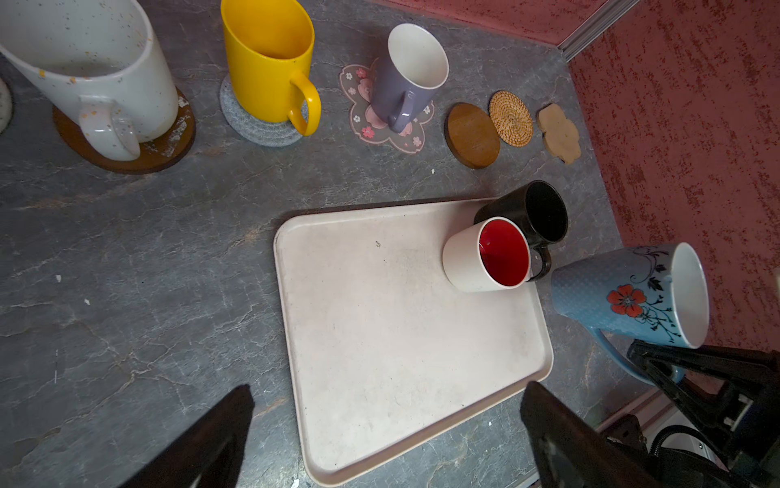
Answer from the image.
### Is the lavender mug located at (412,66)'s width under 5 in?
yes

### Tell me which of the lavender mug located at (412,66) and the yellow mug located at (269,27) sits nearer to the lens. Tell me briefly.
The yellow mug, I think.

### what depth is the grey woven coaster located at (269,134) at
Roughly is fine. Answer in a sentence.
That's 13 in.

